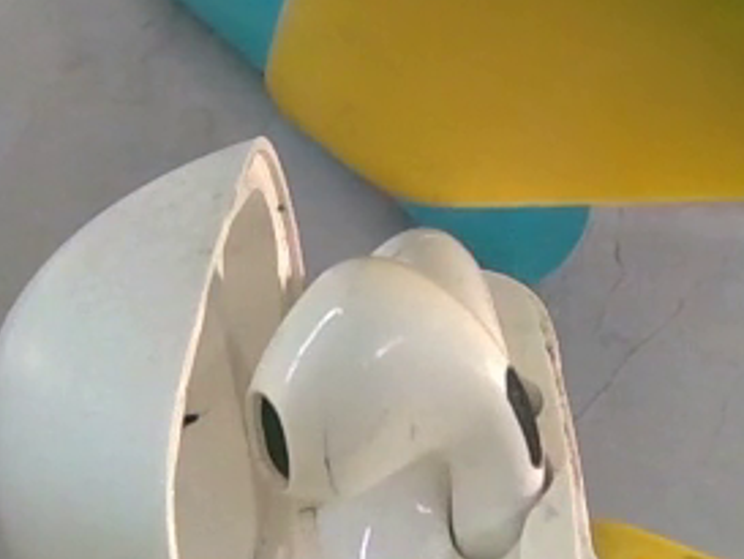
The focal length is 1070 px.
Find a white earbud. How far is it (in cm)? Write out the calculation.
Location: (382, 374)
Edge pixels: (271, 466), (513, 372)
Apparent size = √((513 - 271)² + (466 - 372)²) = 260 px
Physical size ≈ 1.6 cm
Depth = focal length × physical size / apparent size = 1070 × 1.6 / 260 = 6.6 cm
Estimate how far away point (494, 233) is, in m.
0.316
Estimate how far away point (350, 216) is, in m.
0.345
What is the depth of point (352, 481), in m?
0.064
